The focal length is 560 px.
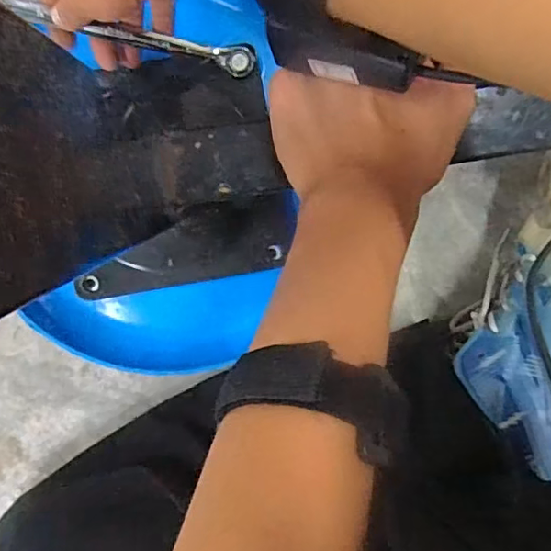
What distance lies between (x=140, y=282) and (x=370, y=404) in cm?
25.8

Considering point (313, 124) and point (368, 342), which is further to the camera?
point (313, 124)

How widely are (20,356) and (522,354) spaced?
14.75 inches

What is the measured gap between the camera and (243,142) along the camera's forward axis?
296 mm

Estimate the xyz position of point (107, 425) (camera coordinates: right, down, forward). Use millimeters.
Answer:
(-138, 123, 459)

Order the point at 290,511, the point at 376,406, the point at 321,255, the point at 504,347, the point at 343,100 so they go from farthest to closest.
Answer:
the point at 504,347, the point at 343,100, the point at 321,255, the point at 376,406, the point at 290,511

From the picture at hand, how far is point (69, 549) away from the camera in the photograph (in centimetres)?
39.3

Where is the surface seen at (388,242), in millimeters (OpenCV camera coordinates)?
(48, -14, 237)

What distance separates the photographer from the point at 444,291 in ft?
1.449

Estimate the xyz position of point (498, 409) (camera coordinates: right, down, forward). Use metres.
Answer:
(0.135, 0.081, 0.343)

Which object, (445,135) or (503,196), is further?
(503,196)

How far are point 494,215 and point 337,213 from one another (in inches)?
9.42

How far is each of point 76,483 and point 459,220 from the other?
350 millimetres

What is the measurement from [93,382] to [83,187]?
345 millimetres

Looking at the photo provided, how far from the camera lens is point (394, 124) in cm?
26.5

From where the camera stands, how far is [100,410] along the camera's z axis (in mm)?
459

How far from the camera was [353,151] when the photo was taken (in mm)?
265

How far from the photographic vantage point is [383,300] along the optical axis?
0.738 feet

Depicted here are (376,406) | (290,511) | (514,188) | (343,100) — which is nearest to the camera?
(290,511)

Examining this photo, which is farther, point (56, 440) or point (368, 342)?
point (56, 440)

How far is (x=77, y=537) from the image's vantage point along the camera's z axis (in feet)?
1.301

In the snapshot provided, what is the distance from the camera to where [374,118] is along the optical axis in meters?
0.264

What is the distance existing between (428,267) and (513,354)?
4.16 inches
